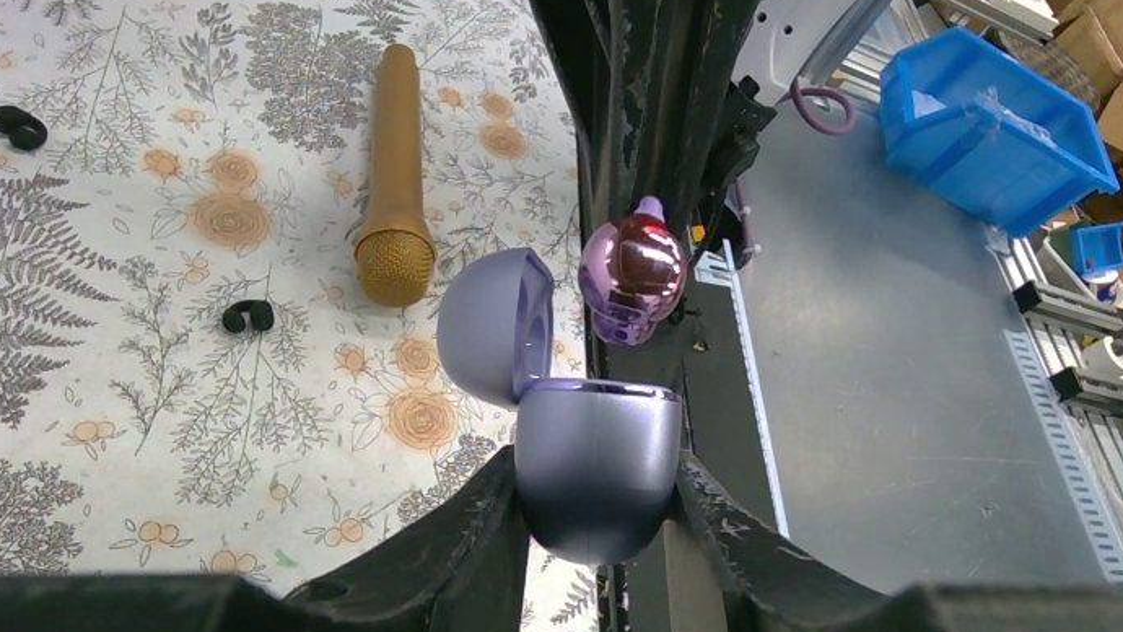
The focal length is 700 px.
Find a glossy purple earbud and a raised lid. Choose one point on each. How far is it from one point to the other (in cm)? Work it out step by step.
Glossy purple earbud: pixel (632, 279), depth ~ 11.6 cm
Raised lid: pixel (485, 323), depth ~ 11.4 cm
Gap in the image plane ~ 2.5 cm
Depth gap = 11.6 - 11.4 = 0.2 cm
Distance = sqrt(gap in the image plane**2 + depth gap**2) = sqrt(2.5**2 + 0.2**2) = 2.5 cm
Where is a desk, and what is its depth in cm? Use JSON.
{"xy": [75, 383], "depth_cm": 34.8}
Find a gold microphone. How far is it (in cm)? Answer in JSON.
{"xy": [394, 173], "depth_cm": 45.3}
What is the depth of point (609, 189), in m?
0.126
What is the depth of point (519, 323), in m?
0.115
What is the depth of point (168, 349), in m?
0.375
